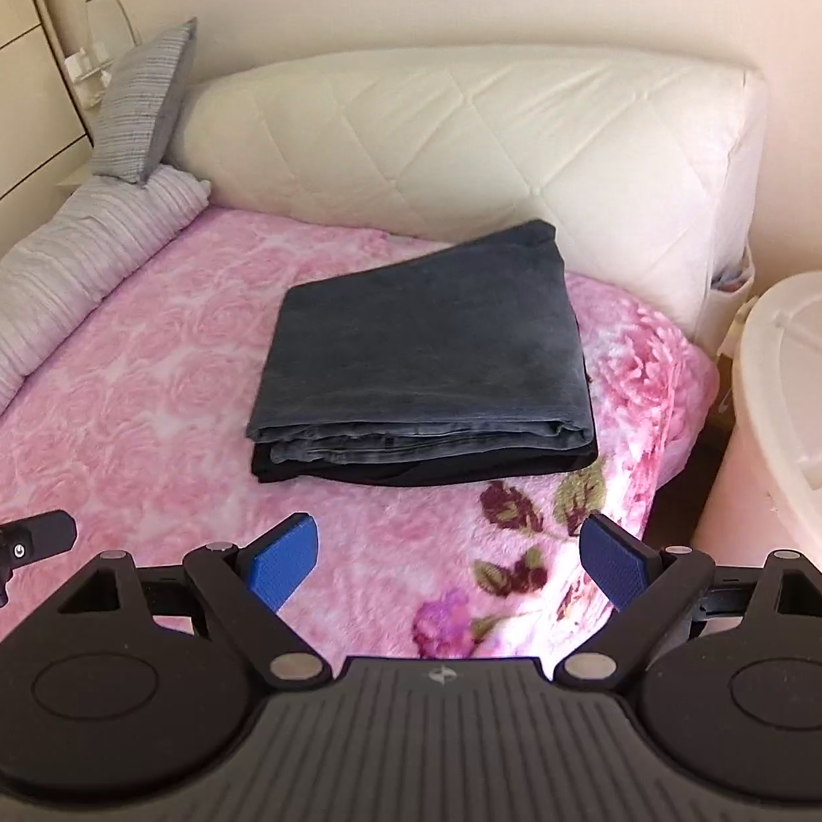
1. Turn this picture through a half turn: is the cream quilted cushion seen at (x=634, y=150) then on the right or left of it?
Left.
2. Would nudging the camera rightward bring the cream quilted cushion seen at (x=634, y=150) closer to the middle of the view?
Yes.
